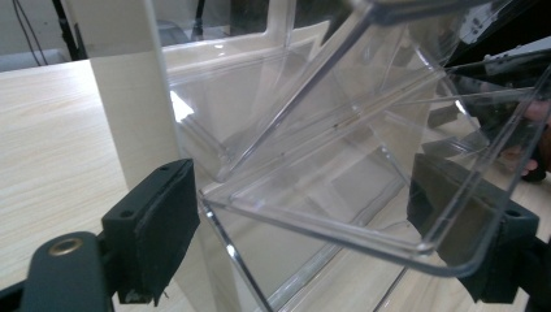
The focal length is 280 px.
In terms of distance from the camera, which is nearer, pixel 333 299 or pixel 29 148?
pixel 333 299

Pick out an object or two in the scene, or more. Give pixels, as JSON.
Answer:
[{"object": "tilted drawer lip", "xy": [338, 228]}]

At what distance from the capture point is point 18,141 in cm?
28.2

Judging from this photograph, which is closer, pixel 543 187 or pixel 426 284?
pixel 426 284

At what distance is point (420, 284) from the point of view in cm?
23.1

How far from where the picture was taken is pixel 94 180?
0.852ft

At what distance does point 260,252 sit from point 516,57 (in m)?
0.34

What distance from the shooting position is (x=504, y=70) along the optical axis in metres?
0.31

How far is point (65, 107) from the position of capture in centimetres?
33.3

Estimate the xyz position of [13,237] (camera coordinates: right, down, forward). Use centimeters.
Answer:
(-19.6, 6.1, 21.0)

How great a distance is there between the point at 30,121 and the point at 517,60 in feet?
1.74

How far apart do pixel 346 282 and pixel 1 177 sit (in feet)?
1.01

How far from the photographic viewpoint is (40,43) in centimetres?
139.8

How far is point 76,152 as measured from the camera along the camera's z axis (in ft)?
0.92

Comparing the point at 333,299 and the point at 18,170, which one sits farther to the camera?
the point at 18,170

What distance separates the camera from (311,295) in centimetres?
21.0

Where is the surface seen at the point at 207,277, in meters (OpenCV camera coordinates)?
(-0.034, 0.060, 0.138)

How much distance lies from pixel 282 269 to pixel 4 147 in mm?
291
